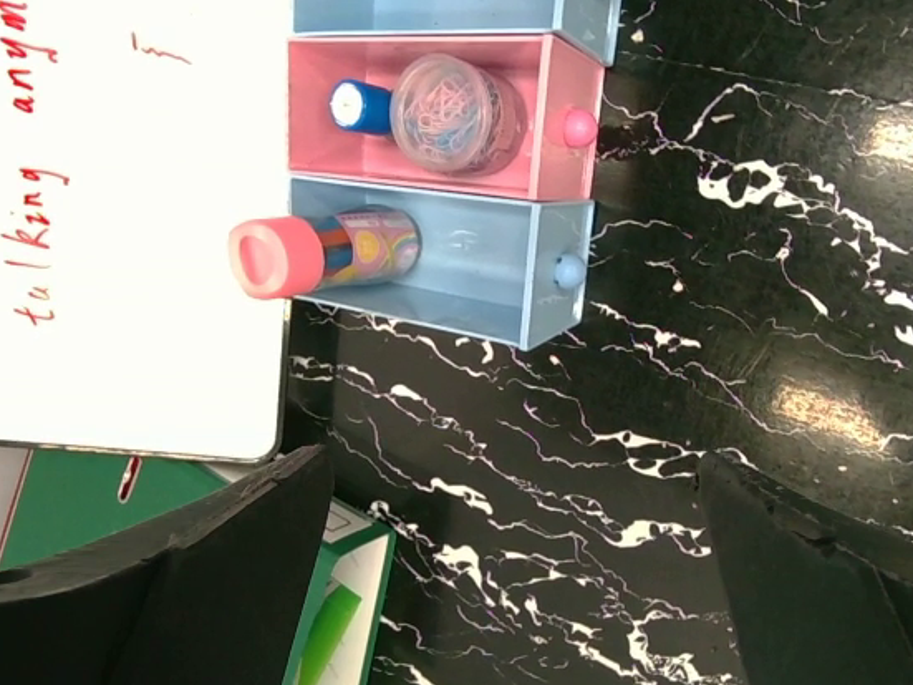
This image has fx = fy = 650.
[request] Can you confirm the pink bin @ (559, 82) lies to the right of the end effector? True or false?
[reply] true
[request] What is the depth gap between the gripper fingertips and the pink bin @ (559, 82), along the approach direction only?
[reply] 9.0 in more.
